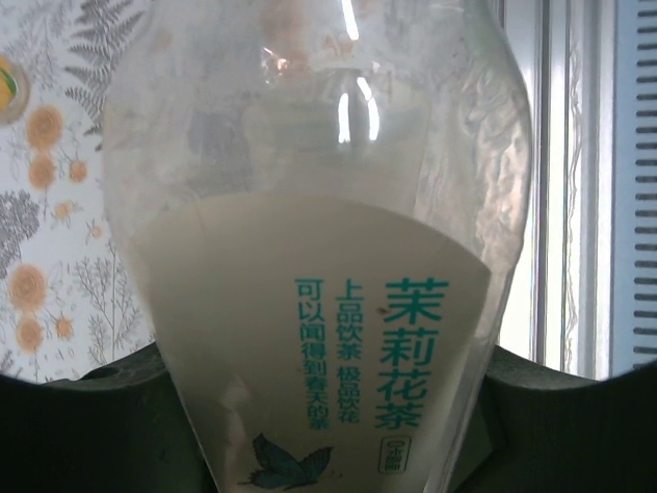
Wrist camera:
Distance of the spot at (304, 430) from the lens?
0.09m

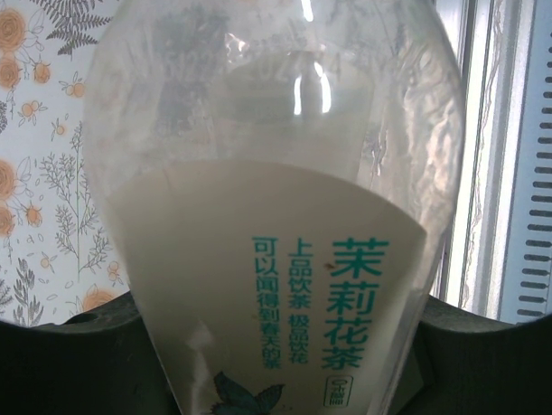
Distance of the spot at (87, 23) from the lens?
0.33m

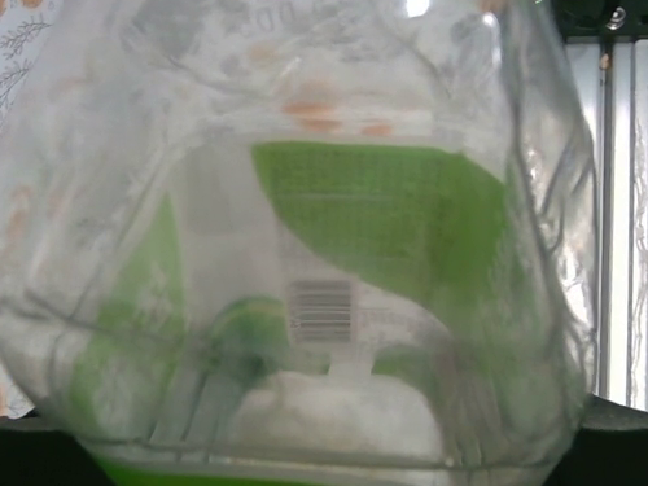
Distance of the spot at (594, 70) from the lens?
0.32m

